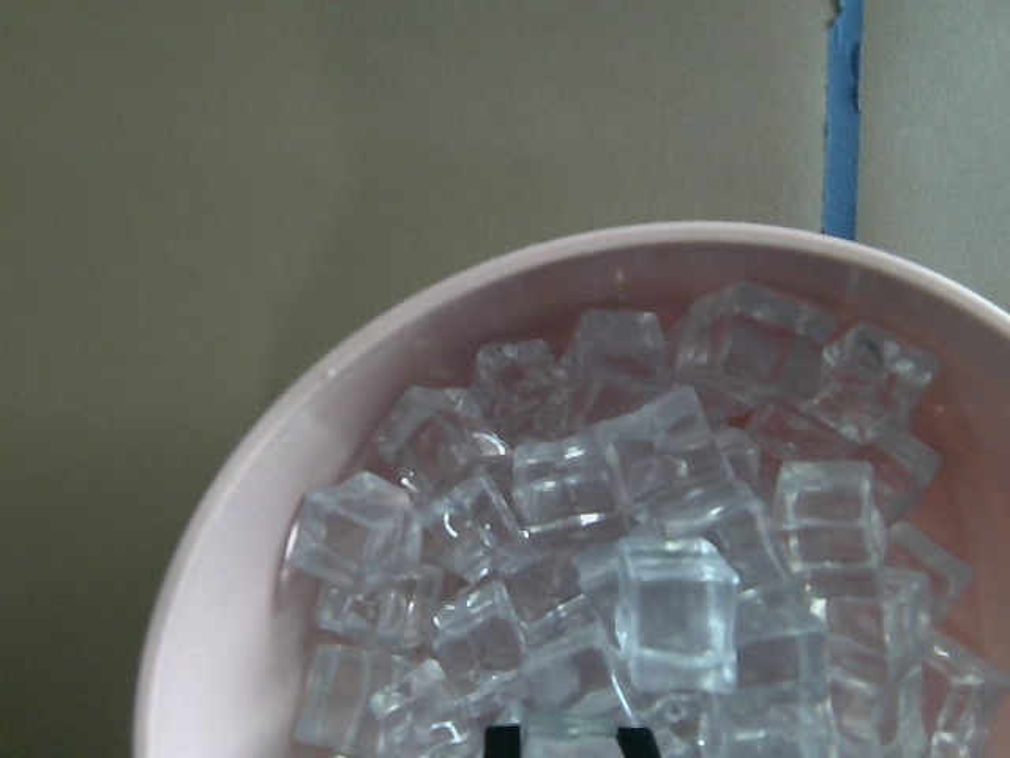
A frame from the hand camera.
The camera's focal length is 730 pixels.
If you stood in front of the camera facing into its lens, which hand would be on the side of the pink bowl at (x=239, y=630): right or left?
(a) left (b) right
(b)
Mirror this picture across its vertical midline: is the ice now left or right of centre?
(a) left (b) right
(a)
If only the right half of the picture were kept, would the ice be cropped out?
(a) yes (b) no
(b)
